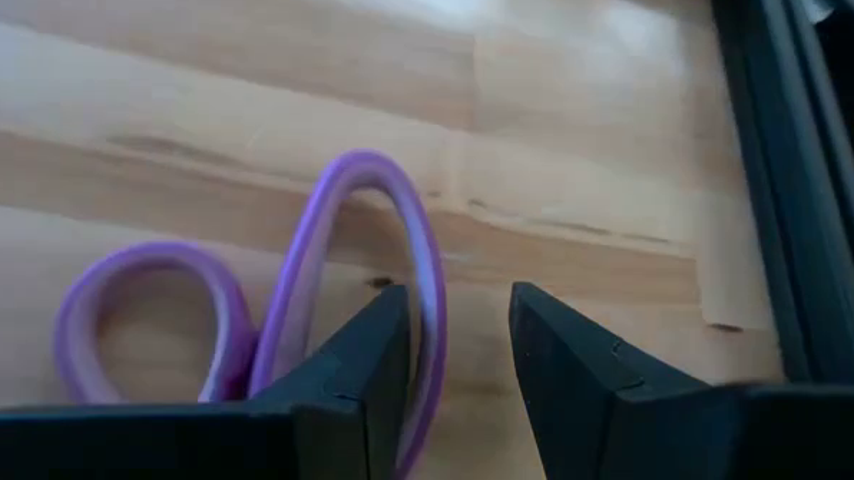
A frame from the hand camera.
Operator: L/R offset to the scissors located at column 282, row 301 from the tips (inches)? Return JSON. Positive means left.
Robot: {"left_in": 1.5}
